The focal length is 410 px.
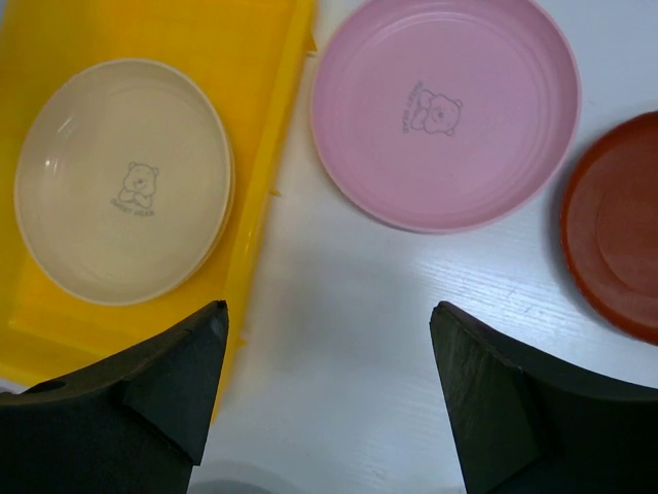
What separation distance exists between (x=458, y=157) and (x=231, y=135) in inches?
7.46

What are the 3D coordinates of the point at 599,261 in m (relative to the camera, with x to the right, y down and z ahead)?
(0.198, 0.007, 0.301)

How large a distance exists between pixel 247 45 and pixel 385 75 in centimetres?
12.4

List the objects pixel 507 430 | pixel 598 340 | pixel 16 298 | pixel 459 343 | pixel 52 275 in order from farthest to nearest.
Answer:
pixel 16 298 → pixel 52 275 → pixel 598 340 → pixel 459 343 → pixel 507 430

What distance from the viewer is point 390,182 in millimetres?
326

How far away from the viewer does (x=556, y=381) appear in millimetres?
75

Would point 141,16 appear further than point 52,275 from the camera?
Yes

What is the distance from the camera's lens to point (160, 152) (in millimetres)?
341

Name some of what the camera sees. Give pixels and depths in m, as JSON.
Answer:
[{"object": "bin", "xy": [269, 175], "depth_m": 0.296}, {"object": "pink plate", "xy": [444, 108], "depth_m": 0.323}]

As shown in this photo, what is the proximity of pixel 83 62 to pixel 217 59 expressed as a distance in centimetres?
13.2

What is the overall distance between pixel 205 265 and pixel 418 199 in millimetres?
185

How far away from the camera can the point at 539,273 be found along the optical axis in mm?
307

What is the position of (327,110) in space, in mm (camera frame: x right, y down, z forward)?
(-8, -117, 334)

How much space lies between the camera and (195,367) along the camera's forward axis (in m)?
0.113

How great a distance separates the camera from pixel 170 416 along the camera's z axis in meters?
0.095

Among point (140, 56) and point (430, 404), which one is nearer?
point (430, 404)

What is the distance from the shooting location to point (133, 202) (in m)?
0.344

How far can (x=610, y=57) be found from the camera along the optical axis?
1.015 ft
